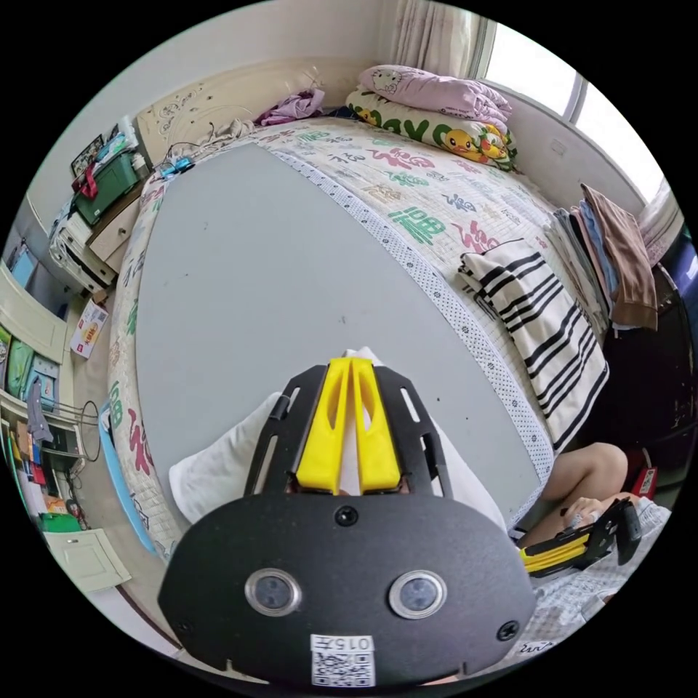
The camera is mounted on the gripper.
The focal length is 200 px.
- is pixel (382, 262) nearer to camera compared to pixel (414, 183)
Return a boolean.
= true
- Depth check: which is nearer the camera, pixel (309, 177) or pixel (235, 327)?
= pixel (235, 327)
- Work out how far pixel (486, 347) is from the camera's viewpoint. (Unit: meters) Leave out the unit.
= 0.332
